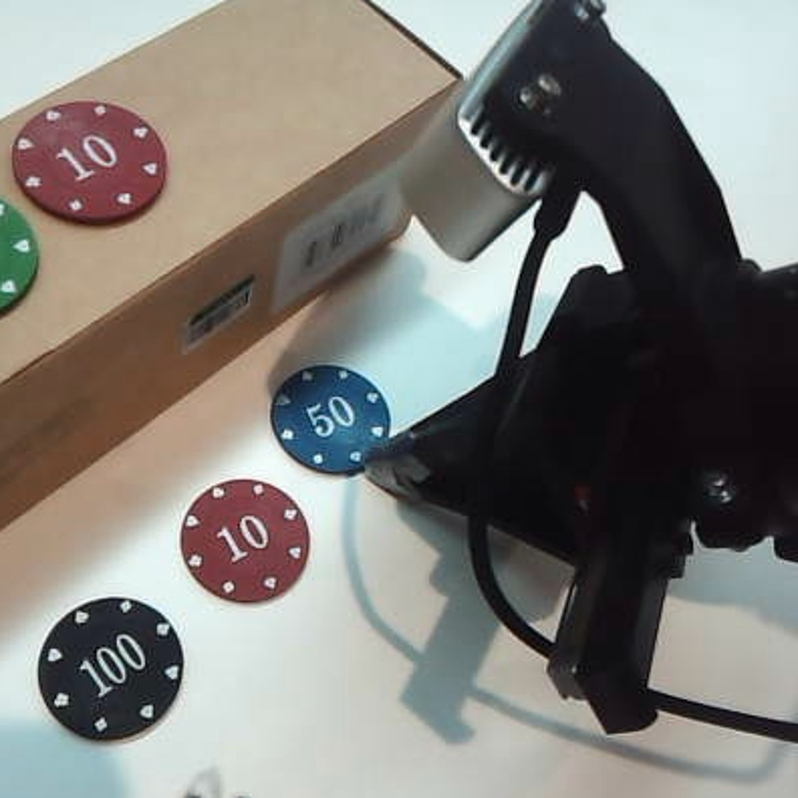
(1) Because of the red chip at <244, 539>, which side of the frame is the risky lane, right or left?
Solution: left
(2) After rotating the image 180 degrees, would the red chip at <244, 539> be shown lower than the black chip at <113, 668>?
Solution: yes
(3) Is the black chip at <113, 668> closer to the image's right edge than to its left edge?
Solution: no
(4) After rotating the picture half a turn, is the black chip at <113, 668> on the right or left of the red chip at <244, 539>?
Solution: right
